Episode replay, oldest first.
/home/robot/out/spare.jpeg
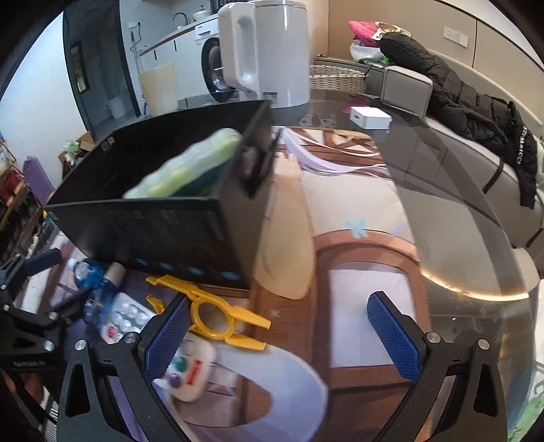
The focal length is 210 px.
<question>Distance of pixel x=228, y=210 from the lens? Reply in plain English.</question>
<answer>The distance between the lens and pixel x=228, y=210 is 0.075 m.</answer>
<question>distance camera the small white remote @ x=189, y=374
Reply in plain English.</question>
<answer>The small white remote @ x=189, y=374 appears at a camera distance of 0.086 m.</answer>
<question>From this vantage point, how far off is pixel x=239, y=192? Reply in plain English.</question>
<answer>The image puts pixel x=239, y=192 at a depth of 0.088 m.</answer>
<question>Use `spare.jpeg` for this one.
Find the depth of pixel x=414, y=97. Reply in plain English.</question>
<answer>Measured from the camera, pixel x=414, y=97 is 0.514 m away.</answer>
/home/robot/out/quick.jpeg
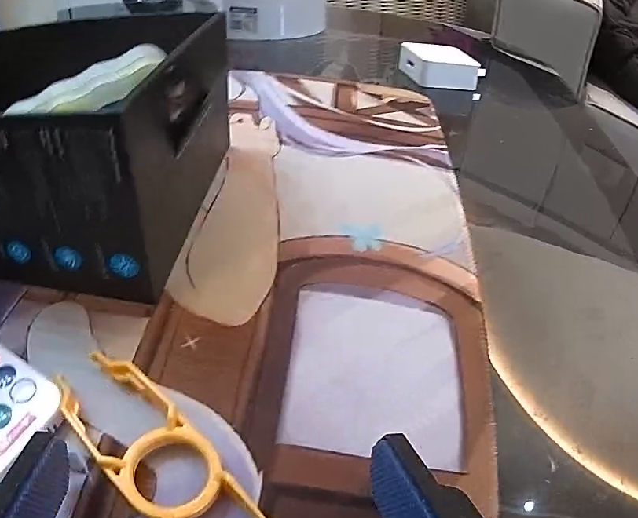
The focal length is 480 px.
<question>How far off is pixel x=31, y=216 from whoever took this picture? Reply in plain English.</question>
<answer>The camera's distance to pixel x=31, y=216 comes out to 0.135 m.</answer>
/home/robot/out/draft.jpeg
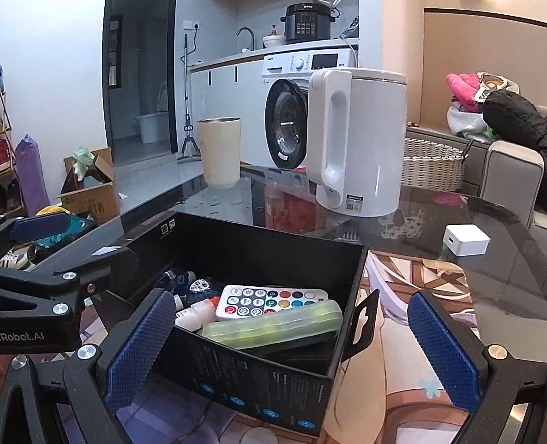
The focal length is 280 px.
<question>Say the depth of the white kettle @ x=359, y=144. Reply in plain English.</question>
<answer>The white kettle @ x=359, y=144 is at a depth of 0.379 m.</answer>
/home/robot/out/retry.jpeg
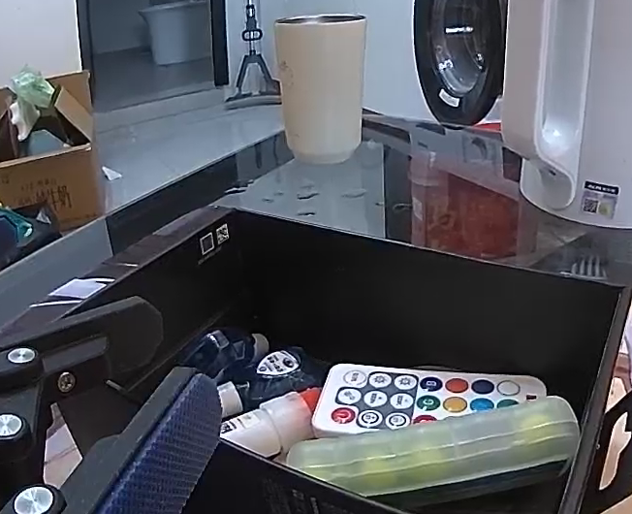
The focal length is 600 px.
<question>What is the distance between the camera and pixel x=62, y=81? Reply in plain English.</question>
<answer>The scene depth at pixel x=62, y=81 is 1.578 m.</answer>
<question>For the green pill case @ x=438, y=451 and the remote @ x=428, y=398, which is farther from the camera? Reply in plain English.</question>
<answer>Of the green pill case @ x=438, y=451 and the remote @ x=428, y=398, the one farther from the camera is the remote.</answer>
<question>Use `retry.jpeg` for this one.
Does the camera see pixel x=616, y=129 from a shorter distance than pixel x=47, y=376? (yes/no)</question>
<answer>No</answer>
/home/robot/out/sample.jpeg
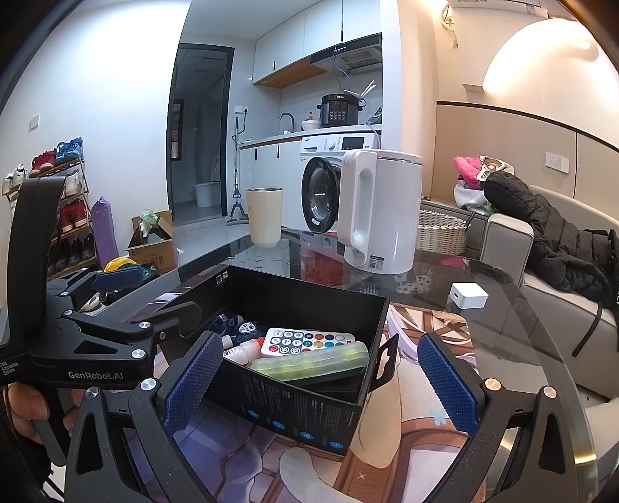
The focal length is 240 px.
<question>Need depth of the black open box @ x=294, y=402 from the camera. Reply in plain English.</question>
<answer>From where the picture was taken, the black open box @ x=294, y=402 is about 0.118 m away.</answer>
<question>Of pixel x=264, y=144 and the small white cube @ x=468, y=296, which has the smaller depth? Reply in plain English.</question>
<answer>For pixel x=264, y=144 versus the small white cube @ x=468, y=296, closer to the camera is the small white cube @ x=468, y=296.</answer>
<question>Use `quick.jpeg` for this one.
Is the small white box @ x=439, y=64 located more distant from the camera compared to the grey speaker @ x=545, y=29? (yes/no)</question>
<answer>No</answer>
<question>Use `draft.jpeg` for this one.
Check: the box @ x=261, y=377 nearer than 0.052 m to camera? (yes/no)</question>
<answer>No</answer>
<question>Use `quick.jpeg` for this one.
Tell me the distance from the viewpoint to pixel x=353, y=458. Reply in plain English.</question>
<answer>The distance from the camera to pixel x=353, y=458 is 0.127 m.</answer>
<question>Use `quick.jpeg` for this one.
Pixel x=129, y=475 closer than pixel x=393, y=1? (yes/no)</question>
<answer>Yes</answer>
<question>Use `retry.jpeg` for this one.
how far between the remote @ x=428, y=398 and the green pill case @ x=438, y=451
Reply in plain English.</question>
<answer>The remote @ x=428, y=398 and the green pill case @ x=438, y=451 are 0.070 m apart.</answer>
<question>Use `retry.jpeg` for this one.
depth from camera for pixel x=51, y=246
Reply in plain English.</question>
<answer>The camera sees pixel x=51, y=246 at a depth of 0.426 m.</answer>
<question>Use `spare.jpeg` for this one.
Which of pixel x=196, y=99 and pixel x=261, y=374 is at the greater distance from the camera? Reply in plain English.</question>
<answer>When pixel x=196, y=99 and pixel x=261, y=374 are compared by camera distance, the farther is pixel x=196, y=99.</answer>
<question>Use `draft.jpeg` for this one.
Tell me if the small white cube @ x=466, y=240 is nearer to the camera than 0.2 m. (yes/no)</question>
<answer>No</answer>
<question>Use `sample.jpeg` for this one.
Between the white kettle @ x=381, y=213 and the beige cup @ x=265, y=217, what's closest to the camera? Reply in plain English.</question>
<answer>Of the white kettle @ x=381, y=213 and the beige cup @ x=265, y=217, the shallower in depth is the white kettle.</answer>
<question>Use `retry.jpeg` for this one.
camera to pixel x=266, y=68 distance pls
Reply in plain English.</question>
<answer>The estimated depth of pixel x=266, y=68 from the camera is 2.557 m.</answer>
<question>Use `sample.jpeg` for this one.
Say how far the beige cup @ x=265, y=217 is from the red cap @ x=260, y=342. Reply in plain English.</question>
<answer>The direct distance between the beige cup @ x=265, y=217 and the red cap @ x=260, y=342 works out to 0.338 m.</answer>
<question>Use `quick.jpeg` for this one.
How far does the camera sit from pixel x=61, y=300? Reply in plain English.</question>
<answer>Looking through the camera, pixel x=61, y=300 is about 0.156 m away.</answer>
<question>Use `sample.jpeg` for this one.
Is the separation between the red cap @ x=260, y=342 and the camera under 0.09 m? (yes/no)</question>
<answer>No</answer>
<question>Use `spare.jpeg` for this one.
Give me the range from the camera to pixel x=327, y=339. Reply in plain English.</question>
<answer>The range from the camera to pixel x=327, y=339 is 0.103 m.</answer>
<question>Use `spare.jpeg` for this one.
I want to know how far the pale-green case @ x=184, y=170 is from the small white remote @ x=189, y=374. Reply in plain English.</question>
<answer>The Euclidean distance from the pale-green case @ x=184, y=170 to the small white remote @ x=189, y=374 measures 0.108 m.</answer>
